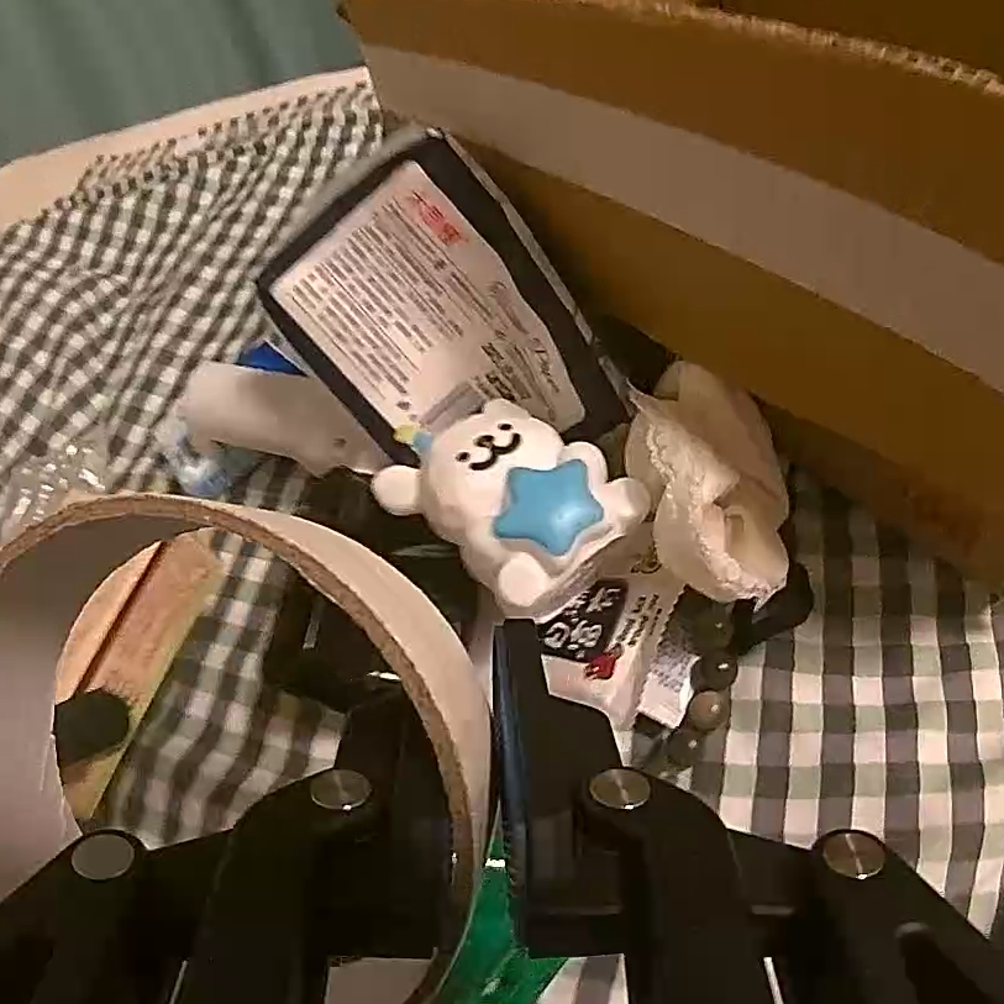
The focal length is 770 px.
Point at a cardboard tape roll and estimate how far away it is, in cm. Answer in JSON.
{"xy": [213, 726], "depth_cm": 25.0}
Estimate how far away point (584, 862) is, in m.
0.075
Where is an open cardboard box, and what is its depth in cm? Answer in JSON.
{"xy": [781, 195], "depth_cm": 15.7}
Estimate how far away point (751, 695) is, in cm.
20.4
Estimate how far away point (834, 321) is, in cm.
16.9
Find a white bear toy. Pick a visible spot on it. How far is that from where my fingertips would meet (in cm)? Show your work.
Where the fingertips would meet: at (475, 655), depth ≈ 12.9 cm
White bear toy: at (521, 504), depth ≈ 19.9 cm
Forward = object depth − fingertip depth = 19.9 − 12.9 = 7.0 cm
Right of the fingertips ≈ 1.3 cm
Down from the fingertips ≈ -2.1 cm
Total distance = √(forward² + right² + down²) = √(7.0² + 1.3² + (-2.1)²) = 7.4 cm
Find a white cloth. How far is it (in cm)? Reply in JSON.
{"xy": [719, 479], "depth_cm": 18.8}
